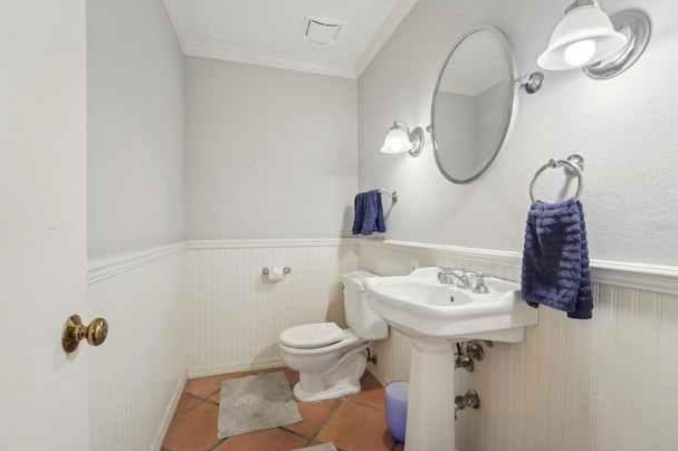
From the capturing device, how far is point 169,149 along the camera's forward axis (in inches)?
68.0

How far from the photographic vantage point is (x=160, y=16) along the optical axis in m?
1.59

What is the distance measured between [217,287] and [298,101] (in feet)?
5.21

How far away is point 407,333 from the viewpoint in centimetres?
106

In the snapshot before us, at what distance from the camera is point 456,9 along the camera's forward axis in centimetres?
139

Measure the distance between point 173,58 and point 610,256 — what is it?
93.2 inches

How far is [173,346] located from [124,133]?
1.30 metres

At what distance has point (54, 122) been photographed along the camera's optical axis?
49cm

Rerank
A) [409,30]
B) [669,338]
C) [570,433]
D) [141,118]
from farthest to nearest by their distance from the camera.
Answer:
1. [409,30]
2. [141,118]
3. [570,433]
4. [669,338]

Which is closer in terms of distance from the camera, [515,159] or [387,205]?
[515,159]

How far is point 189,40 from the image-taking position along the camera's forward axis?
2.08 m

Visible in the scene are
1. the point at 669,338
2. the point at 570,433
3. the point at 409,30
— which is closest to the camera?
the point at 669,338

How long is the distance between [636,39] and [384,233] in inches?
58.8

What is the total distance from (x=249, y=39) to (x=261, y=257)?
5.18 feet

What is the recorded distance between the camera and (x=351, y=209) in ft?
8.20

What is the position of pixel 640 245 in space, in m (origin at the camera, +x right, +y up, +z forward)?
(0.78, -0.05, 0.76)

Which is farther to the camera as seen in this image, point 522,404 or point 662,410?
point 522,404

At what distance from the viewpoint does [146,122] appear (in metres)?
1.35

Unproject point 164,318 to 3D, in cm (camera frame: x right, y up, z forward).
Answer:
(-93, -50, 157)

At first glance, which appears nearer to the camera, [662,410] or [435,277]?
[662,410]

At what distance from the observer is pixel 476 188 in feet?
4.18

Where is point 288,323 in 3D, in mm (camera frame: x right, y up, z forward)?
(-394, -769, 2315)

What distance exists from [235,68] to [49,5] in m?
1.99
